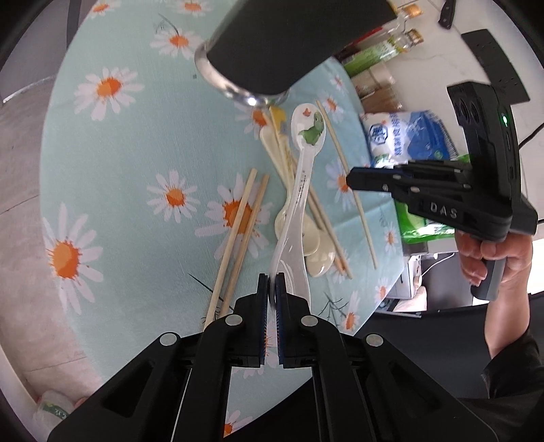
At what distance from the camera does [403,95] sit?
1.051 ft

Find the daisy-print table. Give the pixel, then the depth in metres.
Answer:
[136,153], 0.119 metres

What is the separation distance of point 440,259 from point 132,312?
2.306 metres

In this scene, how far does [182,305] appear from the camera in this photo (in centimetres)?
12.8

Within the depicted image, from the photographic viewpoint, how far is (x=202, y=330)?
133 millimetres

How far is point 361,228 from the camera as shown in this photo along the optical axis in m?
0.273

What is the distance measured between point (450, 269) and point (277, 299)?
2.292 meters

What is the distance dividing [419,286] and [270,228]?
77.94 inches

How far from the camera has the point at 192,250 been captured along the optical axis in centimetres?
13.8

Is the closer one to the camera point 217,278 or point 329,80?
point 217,278

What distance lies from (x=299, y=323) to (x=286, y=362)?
0.017m

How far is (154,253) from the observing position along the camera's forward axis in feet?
0.399

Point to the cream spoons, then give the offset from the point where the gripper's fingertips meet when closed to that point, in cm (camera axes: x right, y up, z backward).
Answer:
(313, 247), offset (3.7, 1.7, -5.8)

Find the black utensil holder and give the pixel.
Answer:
(289, 44)

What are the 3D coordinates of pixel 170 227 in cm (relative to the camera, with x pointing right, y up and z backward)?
(-7.0, 0.0, -13.1)

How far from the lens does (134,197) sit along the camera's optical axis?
0.117 meters

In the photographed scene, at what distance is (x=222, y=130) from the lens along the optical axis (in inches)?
6.43

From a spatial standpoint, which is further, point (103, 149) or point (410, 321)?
point (410, 321)

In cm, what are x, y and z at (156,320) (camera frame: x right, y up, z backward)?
(-7.8, -6.2, -11.5)

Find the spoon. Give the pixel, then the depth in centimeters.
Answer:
[303,190], 12.3 centimeters

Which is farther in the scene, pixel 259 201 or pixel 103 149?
pixel 259 201
